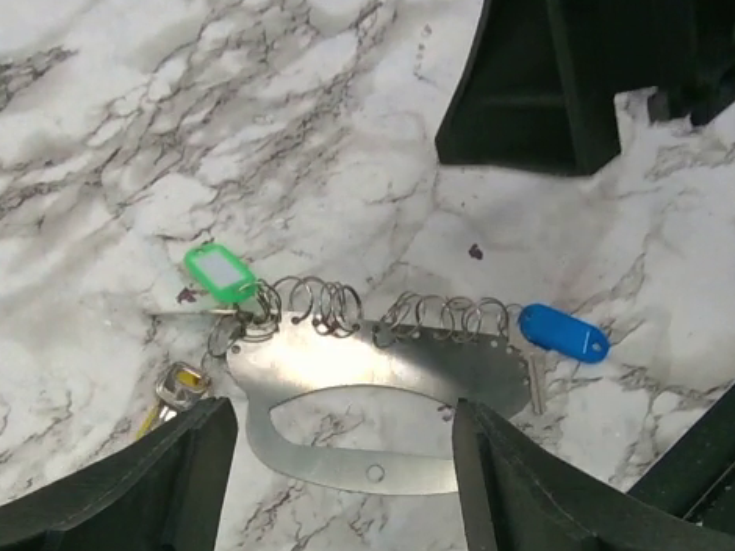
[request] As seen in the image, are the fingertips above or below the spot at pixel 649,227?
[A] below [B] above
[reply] [A] below
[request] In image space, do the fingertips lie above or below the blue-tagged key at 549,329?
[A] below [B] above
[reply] [A] below
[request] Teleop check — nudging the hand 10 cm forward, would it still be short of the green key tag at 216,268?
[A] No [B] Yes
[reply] [B] Yes
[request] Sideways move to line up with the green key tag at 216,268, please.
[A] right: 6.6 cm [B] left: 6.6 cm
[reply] [B] left: 6.6 cm
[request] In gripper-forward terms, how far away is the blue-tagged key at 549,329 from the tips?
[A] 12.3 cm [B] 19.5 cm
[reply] [A] 12.3 cm
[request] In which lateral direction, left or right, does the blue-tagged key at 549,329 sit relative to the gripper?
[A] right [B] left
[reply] [A] right
